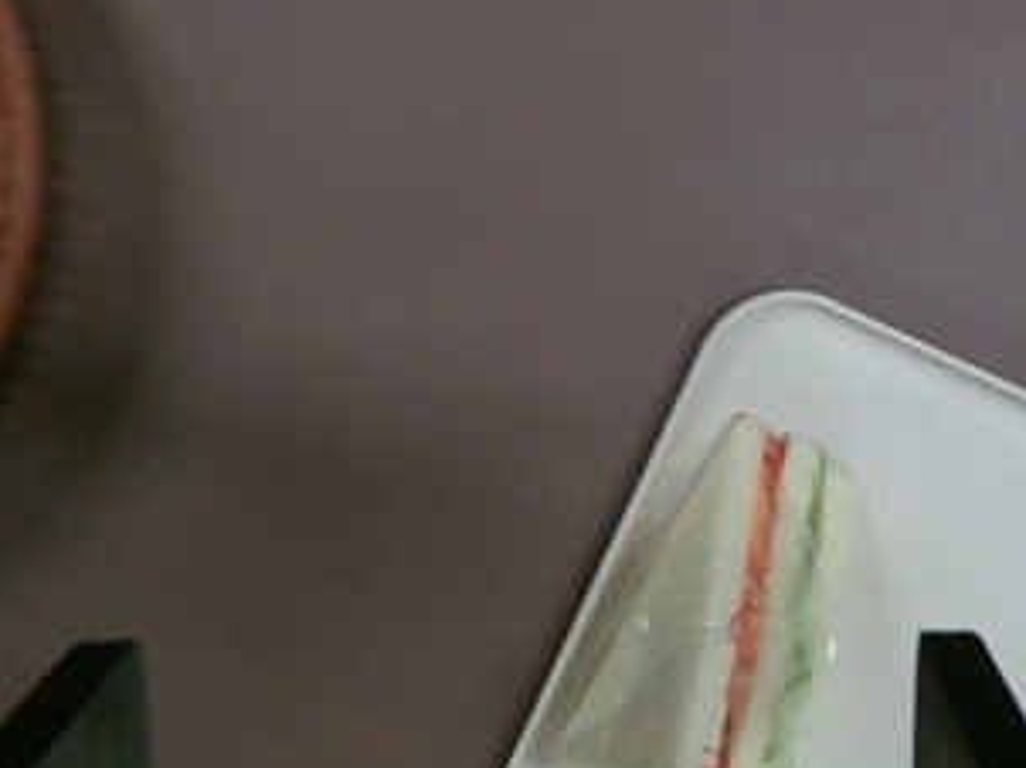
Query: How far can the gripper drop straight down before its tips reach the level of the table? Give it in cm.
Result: around 31.2 cm
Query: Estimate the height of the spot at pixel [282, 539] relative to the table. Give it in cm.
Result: around 0.0 cm
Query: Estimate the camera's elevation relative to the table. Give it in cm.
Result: around 47.7 cm
